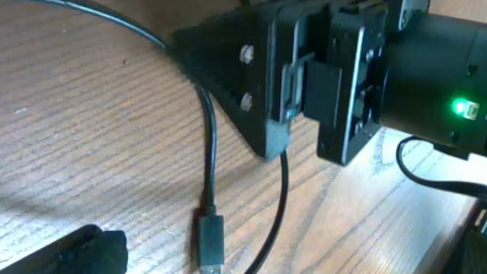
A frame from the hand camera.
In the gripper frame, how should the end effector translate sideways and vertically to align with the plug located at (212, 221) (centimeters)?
left 4.8 / down 8.4

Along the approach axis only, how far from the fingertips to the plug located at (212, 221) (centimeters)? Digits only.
10.4

